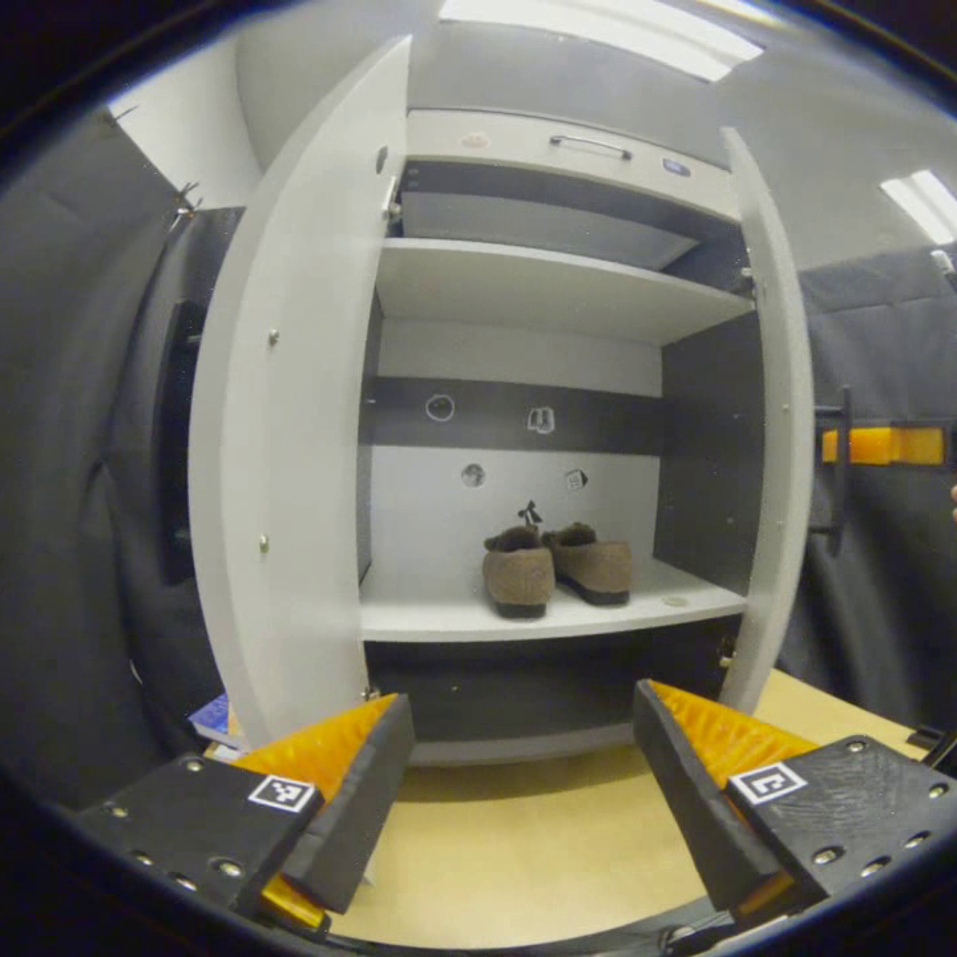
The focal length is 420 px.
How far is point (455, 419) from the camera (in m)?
0.658
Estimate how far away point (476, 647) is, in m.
0.617
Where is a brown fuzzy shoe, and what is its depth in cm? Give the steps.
Location: (519, 560)
Edge pixels: (483, 571), (553, 571)
Span in the image = 553 - 483 = 70 px
True span ~ 8.0 cm
Distance from the camera = focal length * true span / span in the image = 420 * 8.0 / 70 = 48.0 cm
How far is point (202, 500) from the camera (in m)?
0.122
